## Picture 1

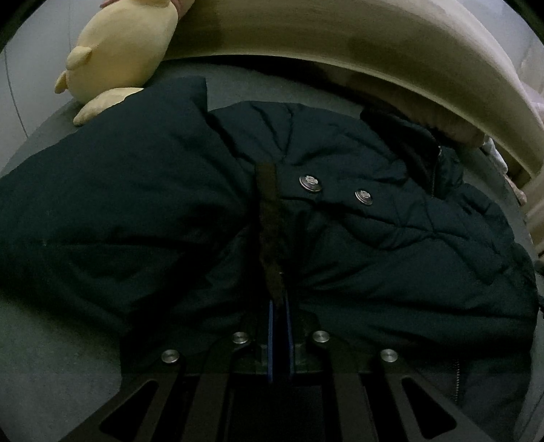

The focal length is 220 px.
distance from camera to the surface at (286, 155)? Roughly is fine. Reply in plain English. The depth is 16 cm.
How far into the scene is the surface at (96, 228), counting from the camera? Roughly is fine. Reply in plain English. Around 8 cm.
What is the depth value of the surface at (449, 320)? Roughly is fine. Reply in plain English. 10 cm.
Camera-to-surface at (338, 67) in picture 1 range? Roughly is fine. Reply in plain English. Approximately 34 cm.
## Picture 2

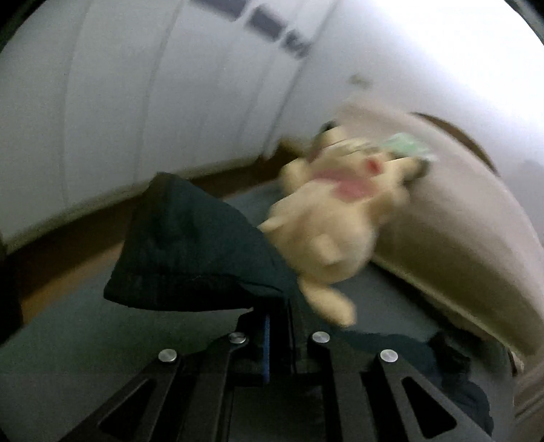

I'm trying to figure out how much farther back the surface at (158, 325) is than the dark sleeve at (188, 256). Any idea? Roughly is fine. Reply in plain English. 14 cm, approximately.
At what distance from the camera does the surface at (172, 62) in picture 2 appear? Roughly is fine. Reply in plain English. About 69 cm from the camera.
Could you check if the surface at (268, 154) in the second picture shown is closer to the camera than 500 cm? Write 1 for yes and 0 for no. 1
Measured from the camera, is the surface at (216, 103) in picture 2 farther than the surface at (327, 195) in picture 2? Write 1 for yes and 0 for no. 1
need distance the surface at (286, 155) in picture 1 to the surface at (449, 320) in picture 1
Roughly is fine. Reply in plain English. Estimated: 16 cm.
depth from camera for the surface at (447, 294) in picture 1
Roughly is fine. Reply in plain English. Roughly 11 cm from the viewpoint.
